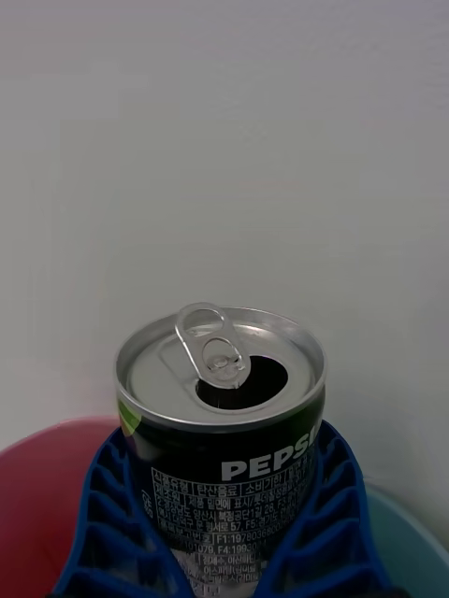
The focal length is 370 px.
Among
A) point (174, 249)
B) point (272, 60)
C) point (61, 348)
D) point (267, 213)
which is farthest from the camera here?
point (61, 348)

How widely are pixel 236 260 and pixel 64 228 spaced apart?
0.432ft

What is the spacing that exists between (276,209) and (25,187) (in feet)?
0.60

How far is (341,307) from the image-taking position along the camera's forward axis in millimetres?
194

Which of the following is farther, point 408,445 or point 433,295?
point 408,445

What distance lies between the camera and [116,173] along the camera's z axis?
0.721 feet

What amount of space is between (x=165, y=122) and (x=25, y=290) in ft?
0.64

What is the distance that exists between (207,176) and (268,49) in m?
0.06

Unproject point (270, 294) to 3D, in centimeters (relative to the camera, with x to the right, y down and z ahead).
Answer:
(2.8, -0.4, 20.9)

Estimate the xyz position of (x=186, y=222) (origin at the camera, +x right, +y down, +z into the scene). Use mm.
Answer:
(-20, -46, 213)

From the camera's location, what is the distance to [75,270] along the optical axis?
271 mm

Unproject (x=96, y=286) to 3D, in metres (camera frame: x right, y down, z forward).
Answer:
(-0.090, -0.011, 0.268)

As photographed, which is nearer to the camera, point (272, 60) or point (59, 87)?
point (272, 60)

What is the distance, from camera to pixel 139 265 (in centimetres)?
24.2

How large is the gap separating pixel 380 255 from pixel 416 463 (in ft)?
0.42

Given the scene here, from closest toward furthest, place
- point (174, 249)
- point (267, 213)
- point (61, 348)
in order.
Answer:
1. point (267, 213)
2. point (174, 249)
3. point (61, 348)

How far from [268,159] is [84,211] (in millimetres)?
131

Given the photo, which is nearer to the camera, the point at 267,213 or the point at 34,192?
the point at 267,213

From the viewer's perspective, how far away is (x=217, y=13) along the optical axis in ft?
0.54

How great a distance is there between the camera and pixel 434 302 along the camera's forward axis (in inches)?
6.80

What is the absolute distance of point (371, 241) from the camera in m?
0.17

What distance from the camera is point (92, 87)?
0.20 metres

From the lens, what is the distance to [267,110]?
0.17 meters
